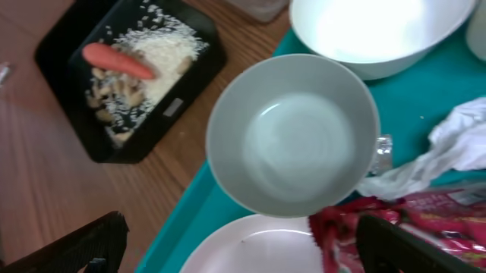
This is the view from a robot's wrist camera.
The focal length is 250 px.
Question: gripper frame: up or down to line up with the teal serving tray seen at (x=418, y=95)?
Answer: Go up.

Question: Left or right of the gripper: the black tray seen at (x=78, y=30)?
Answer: My answer: left.

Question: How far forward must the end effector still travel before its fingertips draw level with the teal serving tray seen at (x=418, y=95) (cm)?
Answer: Something like 11.3 cm.

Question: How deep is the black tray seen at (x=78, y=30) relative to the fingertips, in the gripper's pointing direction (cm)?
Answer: About 33.6 cm.

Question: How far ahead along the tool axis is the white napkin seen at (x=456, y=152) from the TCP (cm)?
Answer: 4.8 cm or so.

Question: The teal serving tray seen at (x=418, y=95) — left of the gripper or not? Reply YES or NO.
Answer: NO

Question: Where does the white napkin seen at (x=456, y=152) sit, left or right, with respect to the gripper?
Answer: Hmm, right.

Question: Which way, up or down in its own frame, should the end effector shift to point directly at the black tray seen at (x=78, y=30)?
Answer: You'd move up.

